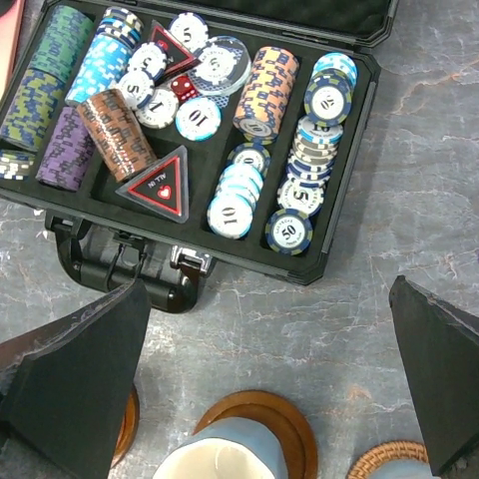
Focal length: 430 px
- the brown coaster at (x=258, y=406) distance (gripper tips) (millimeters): 250
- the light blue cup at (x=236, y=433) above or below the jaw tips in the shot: below
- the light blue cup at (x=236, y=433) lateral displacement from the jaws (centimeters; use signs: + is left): 2.3
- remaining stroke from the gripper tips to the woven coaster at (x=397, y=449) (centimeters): 0.8
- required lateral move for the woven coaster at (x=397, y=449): right
